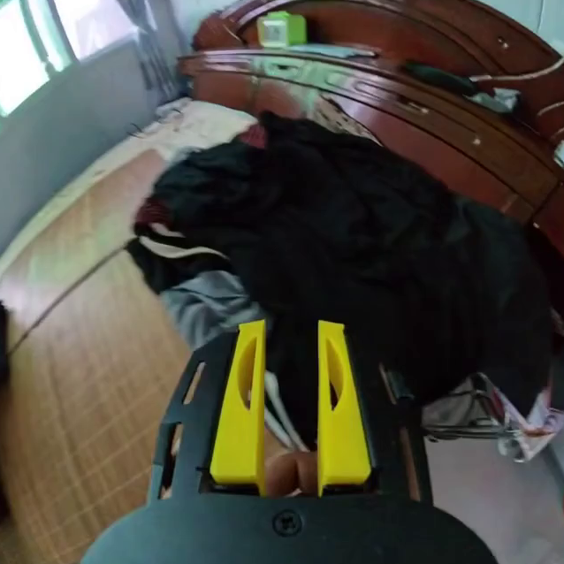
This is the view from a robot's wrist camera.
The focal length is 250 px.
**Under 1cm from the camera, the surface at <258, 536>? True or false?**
False.

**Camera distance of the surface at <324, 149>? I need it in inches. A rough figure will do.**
That's 16in.

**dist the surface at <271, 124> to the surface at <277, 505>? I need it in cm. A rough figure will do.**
Roughly 56cm.

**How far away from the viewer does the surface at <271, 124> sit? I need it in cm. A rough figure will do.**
That's 46cm.

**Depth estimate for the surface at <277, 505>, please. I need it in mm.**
About 38mm.

